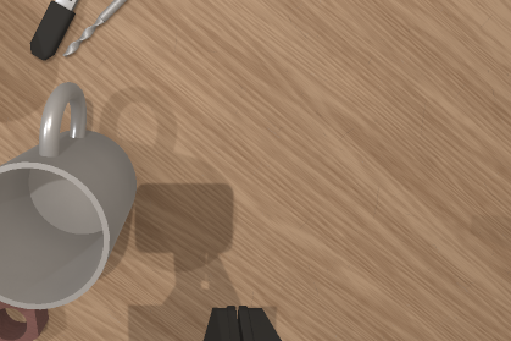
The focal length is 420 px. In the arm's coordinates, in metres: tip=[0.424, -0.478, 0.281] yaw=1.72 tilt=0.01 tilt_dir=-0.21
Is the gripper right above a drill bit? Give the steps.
Drill bit: at (101, 18)
Spot straight below the gripper: (214, 156)
Gap right in the image ≈ -0.075 m
Gap up in the image ≈ 0.094 m
Image right, in the arm's axes = (cos(yaw), sin(yaw)) = (cos(1.72), sin(1.72)) = (-0.149, 0.989)
Image up, in the arm's axes = (-sin(yaw), cos(yaw)) = (-0.989, -0.149)
Move = gap right × image right + gap up × image up = -0.075 × (-0.149, 0.989) + 0.094 × (-0.989, -0.149) = (-0.082, -0.088) m
Target = tip + move = (0.424, -0.478) + (-0.082, -0.088) = (0.342, -0.566) m
Distance to move = √((-0.082)² + (-0.088)²) = 0.120 m
Lined up (within 0.02 m)? 0.120 ≥ 0.02, so no
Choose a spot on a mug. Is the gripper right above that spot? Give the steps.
Mug: at (45, 215)
Spot straight below the gripper: (214, 156)
Gap right in the image ≈ -0.120 m
Gap up in the image ≈ -0.043 m
Image right, in the arm's axes = (cos(yaw), sin(yaw)) = (cos(1.72), sin(1.72)) = (-0.149, 0.989)
Image up, in the arm's axes = (-sin(yaw), cos(yaw)) = (-0.989, -0.149)
Move = gap right × image right + gap up × image up = -0.120 × (-0.149, 0.989) + (-0.043) × (-0.989, -0.149) = (0.060, -0.112) m
Target = tip + move = (0.424, -0.478) + (0.060, -0.112) = (0.484, -0.590) m
Distance to move = √(0.060² + (-0.112)²) = 0.127 m
Lined up (within 0.02 m)? 0.127 ≥ 0.02, so no
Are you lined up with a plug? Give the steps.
Plug: at (54, 25)
Spot straight below the gripper: (214, 156)
Gap right in the image ≈ -0.105 m
Gap up in the image ≈ 0.090 m
Image right, in the arm's axes = (cos(yaw), sin(yaw)) = (cos(1.72), sin(1.72)) = (-0.149, 0.989)
Image up, in the arm's axes = (-sin(yaw), cos(yaw)) = (-0.989, -0.149)
Move = gap right × image right + gap up × image up = -0.105 × (-0.149, 0.989) + 0.090 × (-0.989, -0.149) = (-0.073, -0.117) m
Target = tip + move = (0.424, -0.478) + (-0.073, -0.117) = (0.351, -0.595) m
Distance to move = √((-0.073)² + (-0.117)²) = 0.138 m
Lined up (within 0.02 m)? 0.138 ≥ 0.02, so no
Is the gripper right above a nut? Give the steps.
Nut: at (10, 328)
Spot straight below the gripper: (214, 156)
Gap right in the image ≈ -0.148 m
Gap up in the image ≈ -0.126 m
Image right, in the arm's axes = (cos(yaw), sin(yaw)) = (cos(1.72), sin(1.72)) = (-0.149, 0.989)
Image up, in the arm's axes = (-sin(yaw), cos(yaw)) = (-0.989, -0.149)
Move = gap right × image right + gap up × image up = -0.148 × (-0.149, 0.989) + (-0.126) × (-0.989, -0.149) = (0.147, -0.128) m
Target = tip + move = (0.424, -0.478) + (0.147, -0.128) = (0.571, -0.606) m
Distance to move = √(0.147² + (-0.128)²) = 0.195 m
Lined up (within 0.02 m)? 0.195 ≥ 0.02, so no
